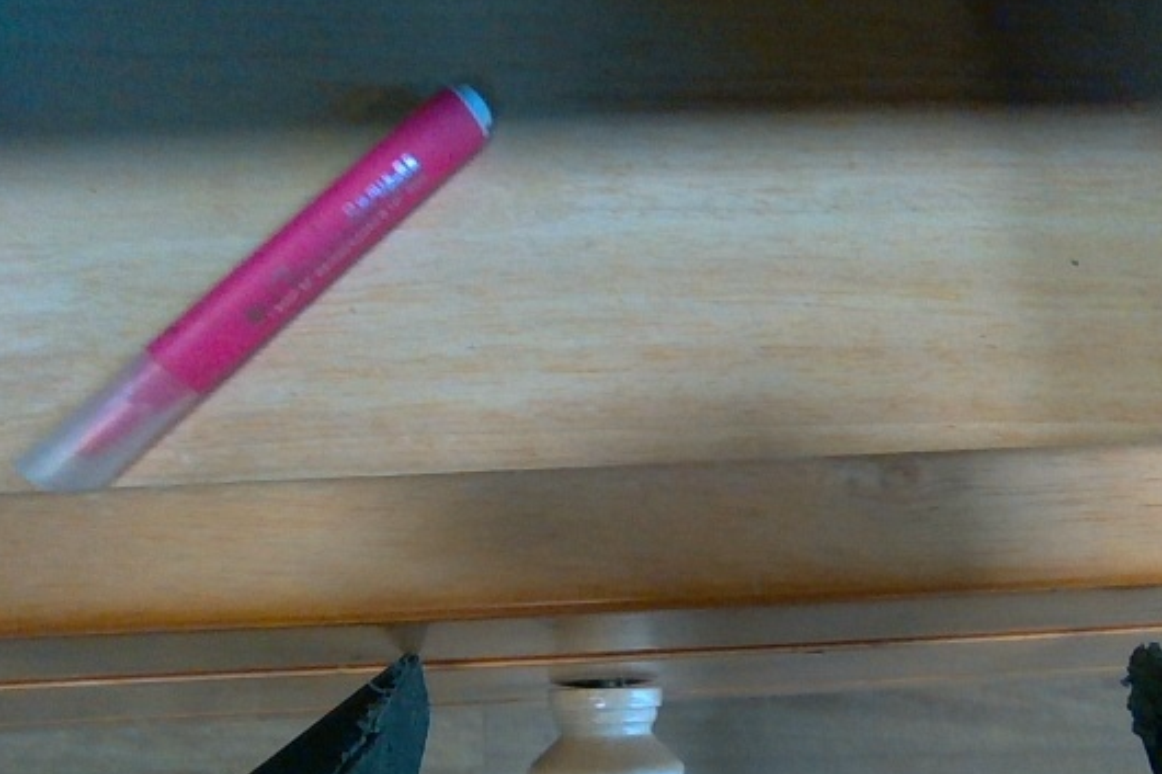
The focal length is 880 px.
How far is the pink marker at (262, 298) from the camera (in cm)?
18.8
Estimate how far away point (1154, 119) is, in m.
0.217
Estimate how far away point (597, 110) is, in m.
0.220
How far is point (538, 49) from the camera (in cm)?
22.5
